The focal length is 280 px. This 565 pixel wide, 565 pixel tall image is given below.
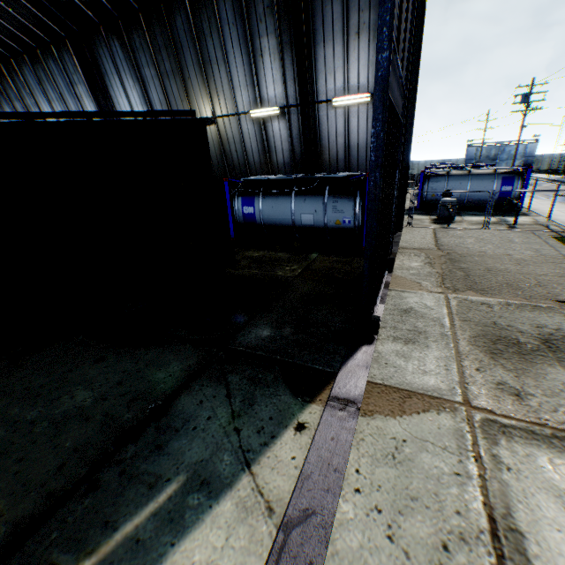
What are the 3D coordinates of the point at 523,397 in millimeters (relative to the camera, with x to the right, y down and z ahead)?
(3646, 1746, 4281)

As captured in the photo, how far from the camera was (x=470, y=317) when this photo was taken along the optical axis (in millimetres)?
6480

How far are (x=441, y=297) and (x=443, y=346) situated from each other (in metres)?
2.34

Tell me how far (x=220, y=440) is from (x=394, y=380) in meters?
2.92

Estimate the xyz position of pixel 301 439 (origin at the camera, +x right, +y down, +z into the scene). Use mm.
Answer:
(257, 2123, 3828)

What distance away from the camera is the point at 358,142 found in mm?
13484

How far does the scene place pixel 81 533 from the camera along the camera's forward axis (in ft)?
9.66

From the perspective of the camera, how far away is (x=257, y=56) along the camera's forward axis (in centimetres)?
1308

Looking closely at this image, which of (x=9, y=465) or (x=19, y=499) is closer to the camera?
(x=19, y=499)

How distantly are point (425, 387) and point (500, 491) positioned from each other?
1.59 meters

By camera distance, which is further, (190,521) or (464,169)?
(464,169)

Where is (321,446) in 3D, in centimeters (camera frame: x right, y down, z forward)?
(51, 212, 366)

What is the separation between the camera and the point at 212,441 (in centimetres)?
386

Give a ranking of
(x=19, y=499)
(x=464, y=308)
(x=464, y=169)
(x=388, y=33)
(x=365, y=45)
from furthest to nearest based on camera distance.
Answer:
(x=464, y=169), (x=365, y=45), (x=464, y=308), (x=388, y=33), (x=19, y=499)

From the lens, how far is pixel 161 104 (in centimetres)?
1628

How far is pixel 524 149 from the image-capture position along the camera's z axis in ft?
179

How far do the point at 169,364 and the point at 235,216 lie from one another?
9.88 metres

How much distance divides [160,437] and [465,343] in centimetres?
565

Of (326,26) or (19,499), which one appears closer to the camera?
(19,499)

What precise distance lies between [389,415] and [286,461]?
64.6 inches

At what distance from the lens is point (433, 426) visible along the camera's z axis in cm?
390

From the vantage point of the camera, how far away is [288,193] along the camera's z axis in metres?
12.6

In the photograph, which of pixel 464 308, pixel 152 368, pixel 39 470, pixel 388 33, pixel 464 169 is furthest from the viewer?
pixel 464 169
